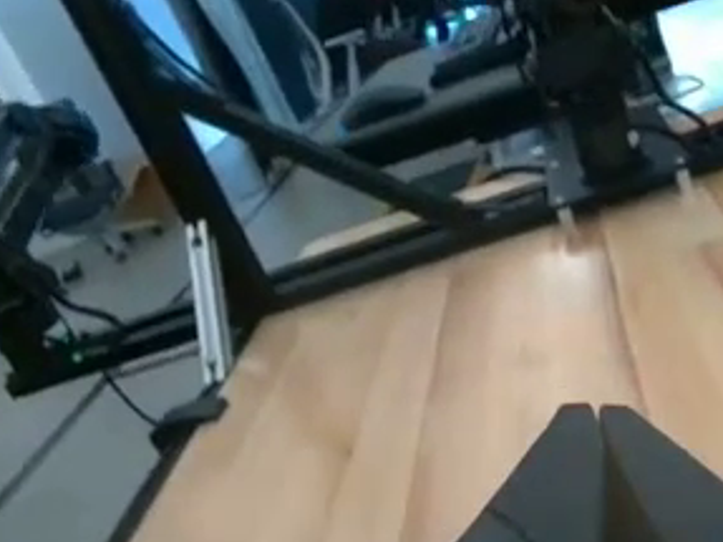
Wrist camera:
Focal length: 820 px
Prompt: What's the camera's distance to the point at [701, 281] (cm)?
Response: 51.7 cm

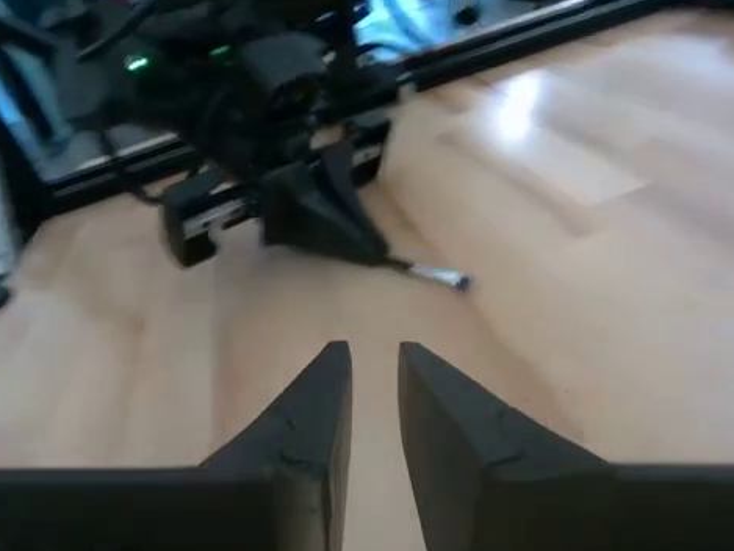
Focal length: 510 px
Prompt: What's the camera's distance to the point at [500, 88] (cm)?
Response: 50.8 cm

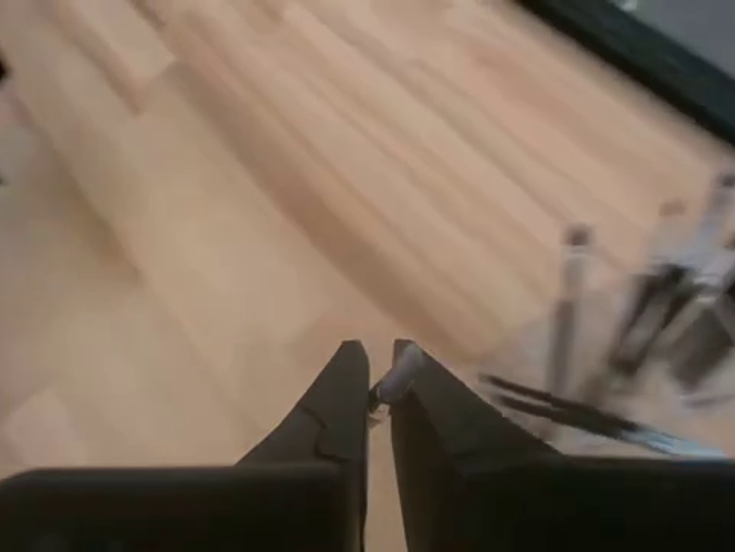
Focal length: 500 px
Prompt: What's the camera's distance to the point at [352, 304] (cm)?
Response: 34.5 cm

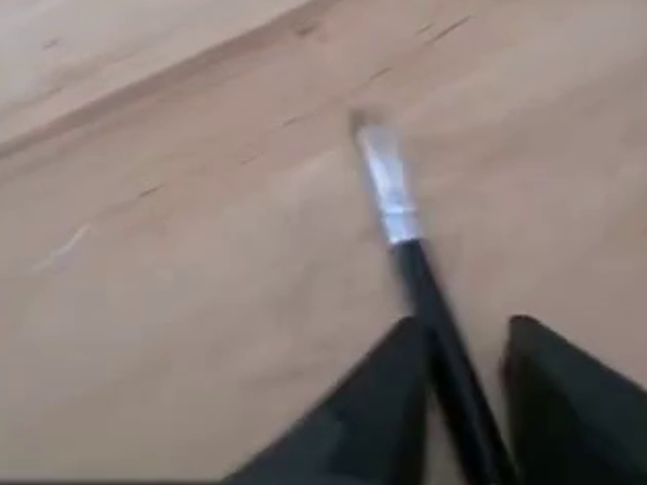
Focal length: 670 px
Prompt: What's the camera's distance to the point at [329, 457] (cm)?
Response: 6.4 cm

